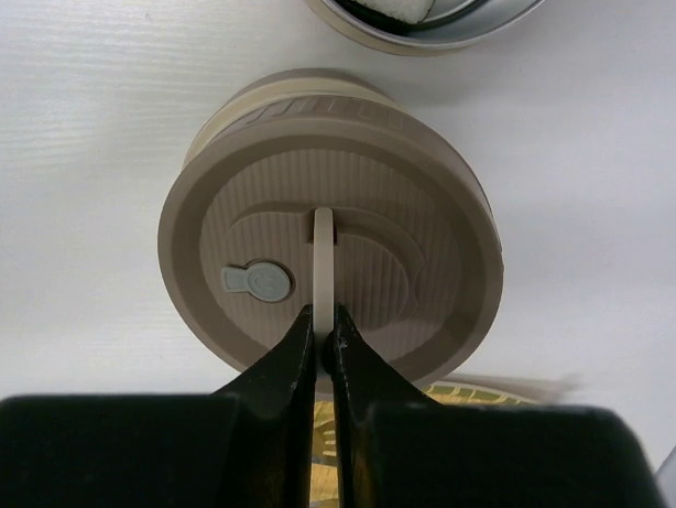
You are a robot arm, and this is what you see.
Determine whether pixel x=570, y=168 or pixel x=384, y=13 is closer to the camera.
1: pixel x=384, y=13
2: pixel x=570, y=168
1
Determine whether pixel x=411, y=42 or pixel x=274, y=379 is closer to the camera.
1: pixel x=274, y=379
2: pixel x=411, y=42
1
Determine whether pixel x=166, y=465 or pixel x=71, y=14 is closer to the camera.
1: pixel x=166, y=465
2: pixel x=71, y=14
1
